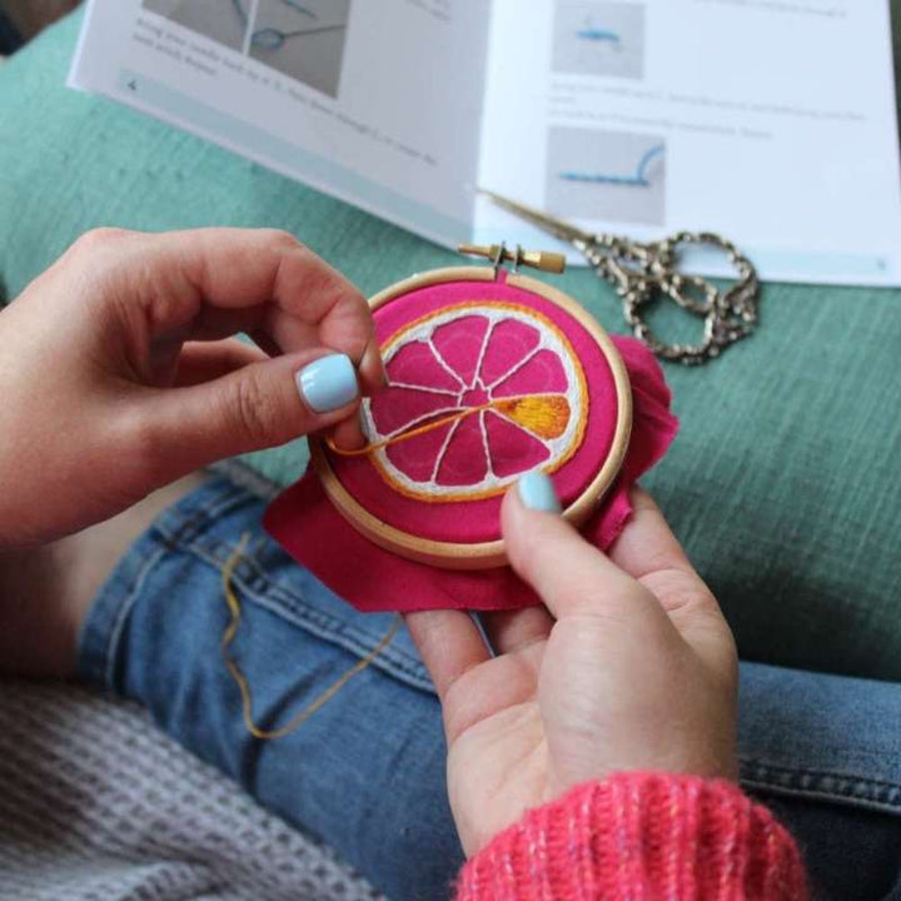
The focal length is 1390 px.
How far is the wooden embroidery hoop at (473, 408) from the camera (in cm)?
35.0
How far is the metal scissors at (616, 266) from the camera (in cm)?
43.6
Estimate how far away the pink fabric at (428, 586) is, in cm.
35.8
